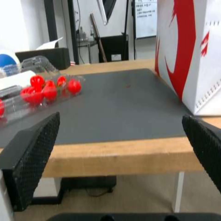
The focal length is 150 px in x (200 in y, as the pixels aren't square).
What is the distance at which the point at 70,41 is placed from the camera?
118.4 centimetres

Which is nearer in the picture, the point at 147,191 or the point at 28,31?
the point at 28,31

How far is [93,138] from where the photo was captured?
197 mm

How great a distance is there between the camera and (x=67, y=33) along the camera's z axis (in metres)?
1.125

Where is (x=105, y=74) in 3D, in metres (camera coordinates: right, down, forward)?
(-0.019, -0.093, 0.523)

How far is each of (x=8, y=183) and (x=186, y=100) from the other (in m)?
0.239

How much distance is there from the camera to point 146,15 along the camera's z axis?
2.354 m

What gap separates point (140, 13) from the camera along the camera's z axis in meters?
2.362

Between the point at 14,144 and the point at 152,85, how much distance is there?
33.0 cm

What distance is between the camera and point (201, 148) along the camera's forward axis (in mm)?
98

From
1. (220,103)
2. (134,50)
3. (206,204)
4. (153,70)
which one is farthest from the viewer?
(134,50)

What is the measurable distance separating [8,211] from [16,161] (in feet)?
0.053

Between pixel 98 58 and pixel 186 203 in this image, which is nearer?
pixel 186 203

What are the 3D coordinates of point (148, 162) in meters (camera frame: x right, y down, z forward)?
(0.041, 0.043, 0.166)

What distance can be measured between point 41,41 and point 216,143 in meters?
0.997

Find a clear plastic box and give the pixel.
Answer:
(21, 88)

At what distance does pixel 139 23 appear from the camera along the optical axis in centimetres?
240.6

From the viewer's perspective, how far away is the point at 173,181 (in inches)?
47.48
